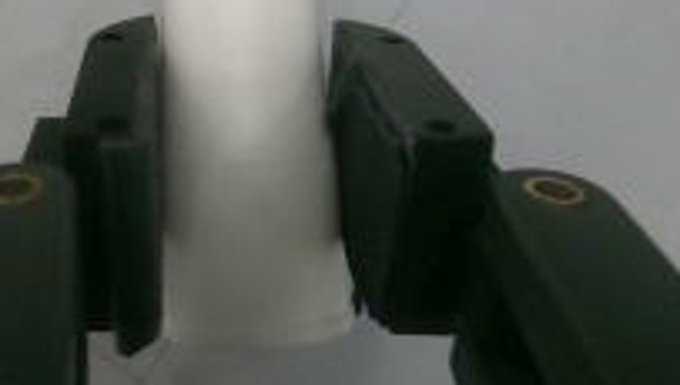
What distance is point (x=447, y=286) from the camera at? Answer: 8.8 cm.
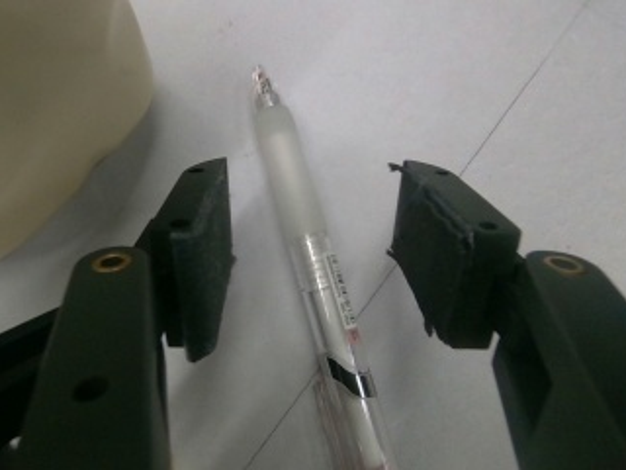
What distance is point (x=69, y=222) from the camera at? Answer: 11.6 cm.
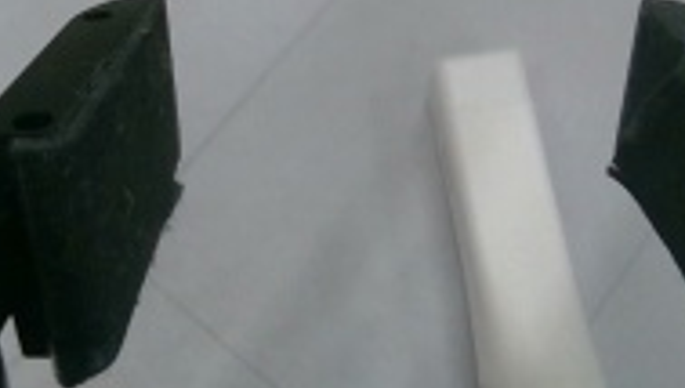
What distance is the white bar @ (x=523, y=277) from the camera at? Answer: 15.5 cm.
